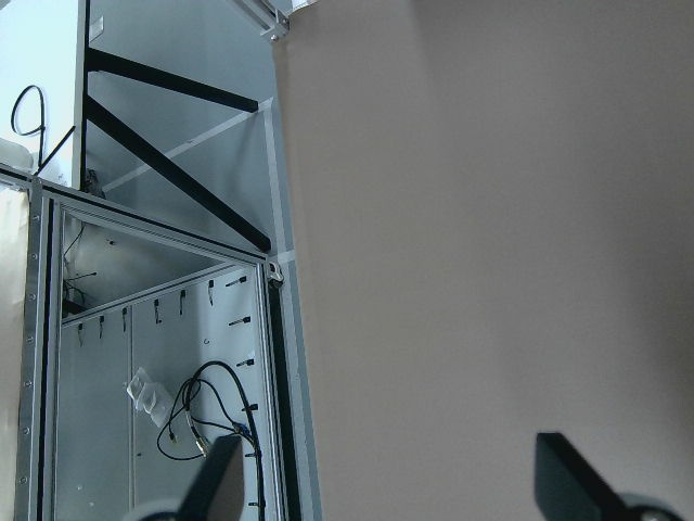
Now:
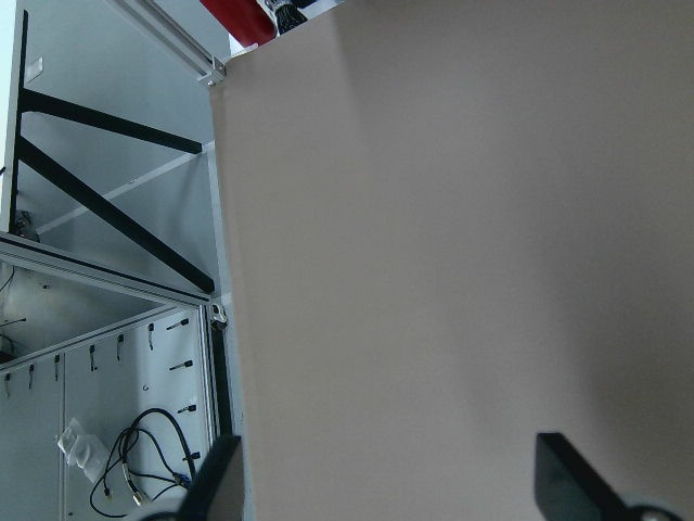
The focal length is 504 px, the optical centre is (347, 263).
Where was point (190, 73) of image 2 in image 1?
[253, 27]
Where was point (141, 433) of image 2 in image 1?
[203, 384]
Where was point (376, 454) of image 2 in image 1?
[440, 417]
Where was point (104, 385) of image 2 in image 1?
[168, 337]
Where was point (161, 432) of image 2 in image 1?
[221, 384]
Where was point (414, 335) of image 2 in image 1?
[482, 300]
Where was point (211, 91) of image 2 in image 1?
[274, 46]
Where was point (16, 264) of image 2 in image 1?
[85, 220]
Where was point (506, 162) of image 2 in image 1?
[590, 117]
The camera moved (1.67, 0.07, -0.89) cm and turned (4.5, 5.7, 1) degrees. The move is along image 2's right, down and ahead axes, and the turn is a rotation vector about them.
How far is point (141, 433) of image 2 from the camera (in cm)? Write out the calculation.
Same point in image 1: (203, 384)
Lens distortion: small
With the camera's turn undone = (203, 384) rotated by (-4.5, -5.7, -1) degrees = (146, 435)
Disparity in x = 146 - 141 = 5 px, too small to triangulate
Estimated depth ≈ 147.6 cm
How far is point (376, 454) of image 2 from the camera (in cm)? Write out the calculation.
Same point in image 1: (440, 417)
Lens distortion: small
With the camera's turn undone = (440, 417) rotated by (-4.5, -5.7, -1) degrees = (394, 458)
Disparity in x = 394 - 376 = 18 px
Pixels from centre = 394 - 347 = 47 px
Depth = (focal length * move right - pixels from centre * move ahead) / disparity = (504 * 1.67 - 47 * (-0.89)) / 18 = (841.68 - (-41.83)) / 18 = 883.51 / 18 = 49.1 cm
